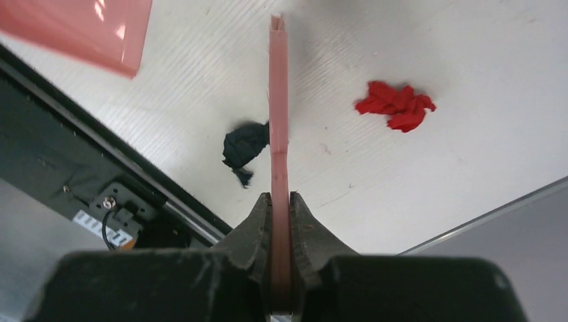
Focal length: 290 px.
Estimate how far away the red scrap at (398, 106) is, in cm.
27.1
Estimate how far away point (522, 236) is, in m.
0.364
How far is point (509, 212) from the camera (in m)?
0.360
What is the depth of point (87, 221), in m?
0.393
